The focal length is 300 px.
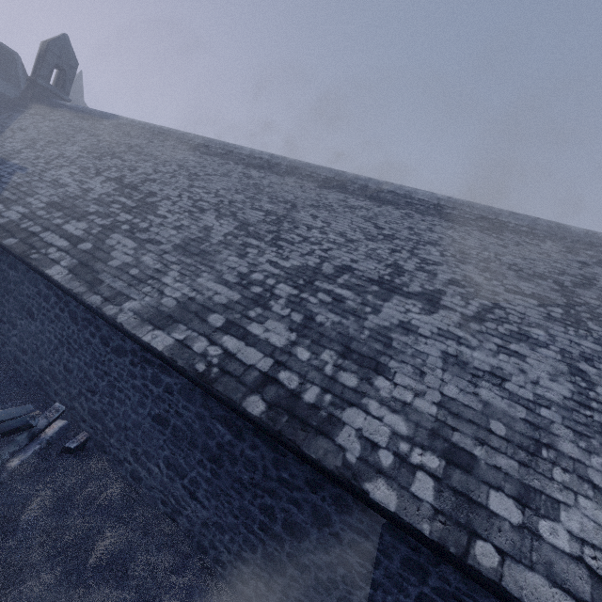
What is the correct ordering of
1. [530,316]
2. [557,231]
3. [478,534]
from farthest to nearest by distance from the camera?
[557,231] → [530,316] → [478,534]

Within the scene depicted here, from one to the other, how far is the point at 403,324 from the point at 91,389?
20.8 feet

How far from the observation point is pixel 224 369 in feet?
16.2

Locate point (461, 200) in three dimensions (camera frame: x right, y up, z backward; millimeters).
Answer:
(5074, 3170, -9523)

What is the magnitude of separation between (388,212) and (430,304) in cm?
429

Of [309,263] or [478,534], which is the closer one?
[478,534]

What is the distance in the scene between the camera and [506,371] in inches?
195

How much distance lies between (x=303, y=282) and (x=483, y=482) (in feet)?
14.8

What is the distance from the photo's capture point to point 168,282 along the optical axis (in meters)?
6.53

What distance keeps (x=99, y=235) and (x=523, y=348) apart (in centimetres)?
983

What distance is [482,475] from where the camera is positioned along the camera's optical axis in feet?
12.6

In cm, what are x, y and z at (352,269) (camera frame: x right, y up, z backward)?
(120, 74, -702)

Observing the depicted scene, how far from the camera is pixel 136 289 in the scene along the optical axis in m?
6.35

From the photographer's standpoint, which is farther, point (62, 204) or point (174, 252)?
point (62, 204)

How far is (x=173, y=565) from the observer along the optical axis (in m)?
4.52

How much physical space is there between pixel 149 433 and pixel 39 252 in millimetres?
5343

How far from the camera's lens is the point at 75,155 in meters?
12.0

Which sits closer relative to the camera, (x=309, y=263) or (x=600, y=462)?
(x=600, y=462)

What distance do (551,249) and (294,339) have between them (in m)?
7.36

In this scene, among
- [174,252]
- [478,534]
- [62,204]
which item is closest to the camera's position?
[478,534]

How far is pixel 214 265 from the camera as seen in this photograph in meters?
7.04

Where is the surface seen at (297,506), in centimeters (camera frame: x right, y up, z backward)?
(-5, -288, -421)

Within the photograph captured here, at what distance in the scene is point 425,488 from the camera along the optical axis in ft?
12.3
